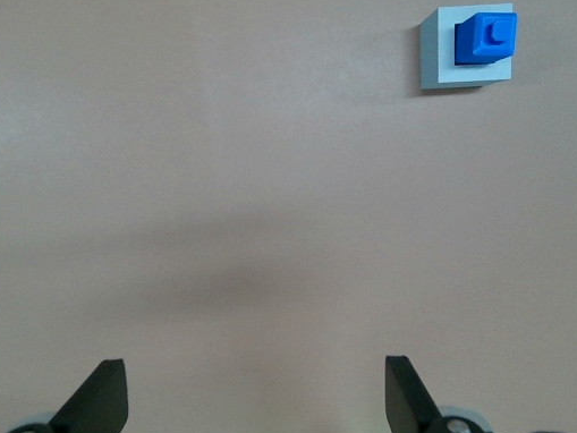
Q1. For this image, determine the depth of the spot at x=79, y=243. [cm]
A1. 66.0 cm

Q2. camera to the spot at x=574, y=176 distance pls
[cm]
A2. 63.1 cm

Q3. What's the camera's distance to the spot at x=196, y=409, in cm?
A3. 70.1 cm

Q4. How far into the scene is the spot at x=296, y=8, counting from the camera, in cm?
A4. 60.0 cm

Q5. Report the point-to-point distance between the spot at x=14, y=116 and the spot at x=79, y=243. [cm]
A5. 20.8 cm

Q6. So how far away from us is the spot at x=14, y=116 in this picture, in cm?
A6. 62.9 cm

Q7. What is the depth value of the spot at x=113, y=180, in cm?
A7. 64.3 cm

